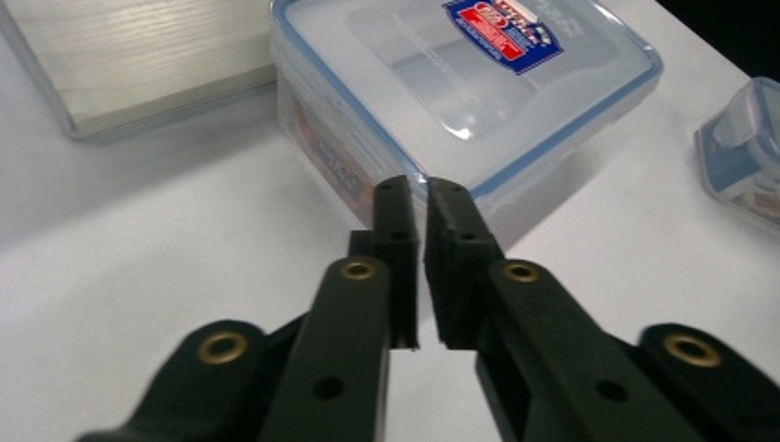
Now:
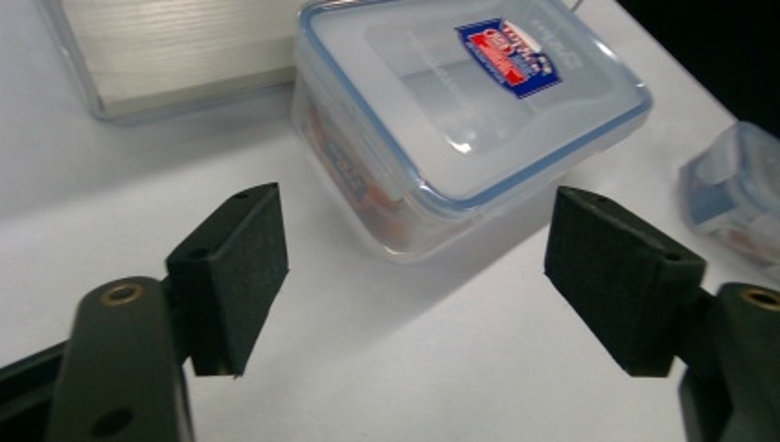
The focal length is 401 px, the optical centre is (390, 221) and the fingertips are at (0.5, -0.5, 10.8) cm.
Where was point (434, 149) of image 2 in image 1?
[430, 138]
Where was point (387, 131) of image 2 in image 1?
[378, 124]
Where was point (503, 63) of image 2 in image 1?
[497, 38]
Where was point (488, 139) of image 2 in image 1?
[488, 121]
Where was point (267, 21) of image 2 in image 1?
[245, 18]
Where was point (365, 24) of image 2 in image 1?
[344, 10]
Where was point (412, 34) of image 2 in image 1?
[397, 15]
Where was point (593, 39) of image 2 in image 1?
[592, 3]
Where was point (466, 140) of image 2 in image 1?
[465, 126]
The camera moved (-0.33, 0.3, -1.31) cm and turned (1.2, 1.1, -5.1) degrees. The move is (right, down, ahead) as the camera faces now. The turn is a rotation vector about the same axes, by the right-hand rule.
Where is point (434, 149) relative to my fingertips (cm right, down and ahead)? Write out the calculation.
In image 1: (430, 138)
Lens distortion: small
Without the rotation = (430, 138) rotated by (-1.2, -1.1, 5.1) degrees = (429, 150)
Disparity in x = 429 - 434 = -5 px, too small to triangulate
Depth by eye ~ 16.2 cm
Right of the camera = (x - centre x) * depth / focal length = (434 - 390) * 16.2 / 401 = 1.8 cm
Down from the camera = (y - centre y) * depth / focal length = (149 - 221) * 16.2 / 401 = -2.9 cm
From the fingertips = (right, down, depth) - fingertips = (1.8, -2.9, 16.2) - (0.5, -0.5, 10.8) = (1.3, -2.4, 5.4) cm
Between the fingers? no
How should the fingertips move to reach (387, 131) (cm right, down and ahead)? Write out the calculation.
In image 1: (378, 124)
Lens distortion: small
Without the rotation = (378, 124) rotated by (-1.2, -1.1, 5.1) degrees = (379, 132)
Disparity in x = 379 - 387 = -8 px, too small to triangulate
Depth by eye ~ 15.8 cm
Right of the camera = (x - centre x) * depth / focal length = (387 - 390) * 15.8 / 401 = -0.1 cm
Down from the camera = (y - centre y) * depth / focal length = (131 - 221) * 15.8 / 401 = -3.5 cm
From the fingertips = (right, down, depth) - fingertips = (-0.1, -3.5, 15.8) - (0.5, -0.5, 10.8) = (-0.6, -3.0, 5.0) cm
Between the fingers? no
